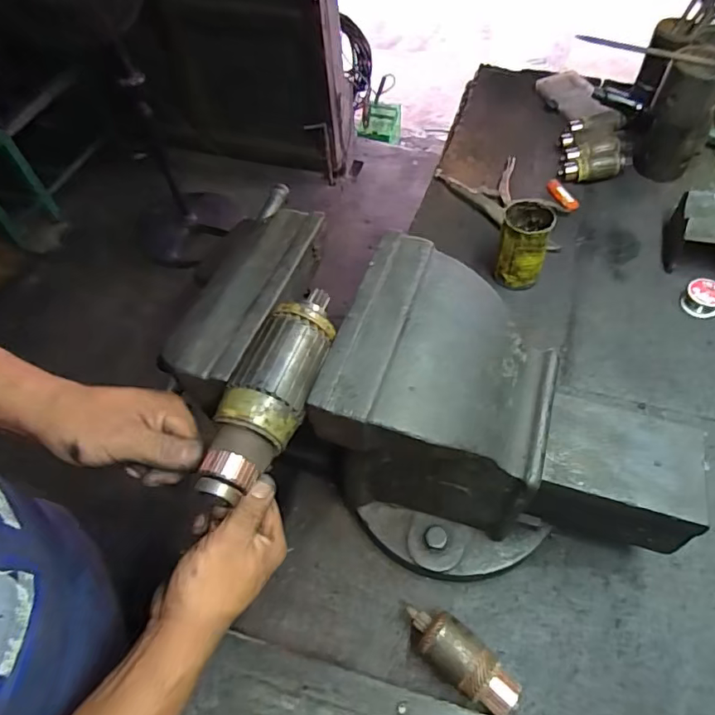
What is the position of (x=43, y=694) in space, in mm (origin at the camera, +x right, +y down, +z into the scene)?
(-227, 246, 381)

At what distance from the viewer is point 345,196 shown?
2.23 metres

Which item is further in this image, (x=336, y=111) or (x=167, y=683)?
(x=336, y=111)

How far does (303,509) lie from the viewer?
1.935 feet

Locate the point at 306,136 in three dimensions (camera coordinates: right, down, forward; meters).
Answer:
(-0.198, -0.904, 2.151)

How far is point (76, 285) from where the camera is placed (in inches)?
77.72

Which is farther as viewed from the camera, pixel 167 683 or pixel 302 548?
pixel 302 548

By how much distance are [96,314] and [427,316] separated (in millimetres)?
1769

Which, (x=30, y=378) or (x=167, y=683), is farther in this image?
(x=30, y=378)

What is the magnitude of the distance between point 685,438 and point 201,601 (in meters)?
0.45

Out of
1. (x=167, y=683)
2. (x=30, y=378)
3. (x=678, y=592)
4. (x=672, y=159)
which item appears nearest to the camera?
(x=167, y=683)

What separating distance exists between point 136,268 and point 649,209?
5.969 feet

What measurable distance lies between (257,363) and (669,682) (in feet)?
1.68

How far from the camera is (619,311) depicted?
737mm

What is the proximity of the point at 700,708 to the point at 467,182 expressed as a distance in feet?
2.82

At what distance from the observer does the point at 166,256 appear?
205.8cm

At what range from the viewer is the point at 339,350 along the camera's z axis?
39.4 cm

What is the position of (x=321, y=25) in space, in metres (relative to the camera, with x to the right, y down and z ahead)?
(-0.114, -1.137, 1.812)

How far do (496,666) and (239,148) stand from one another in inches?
84.73

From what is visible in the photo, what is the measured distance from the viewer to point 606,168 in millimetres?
902

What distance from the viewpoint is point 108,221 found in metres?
2.13

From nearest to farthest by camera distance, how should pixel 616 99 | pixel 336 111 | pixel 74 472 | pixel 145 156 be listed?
pixel 616 99, pixel 74 472, pixel 336 111, pixel 145 156

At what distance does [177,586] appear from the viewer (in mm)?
378
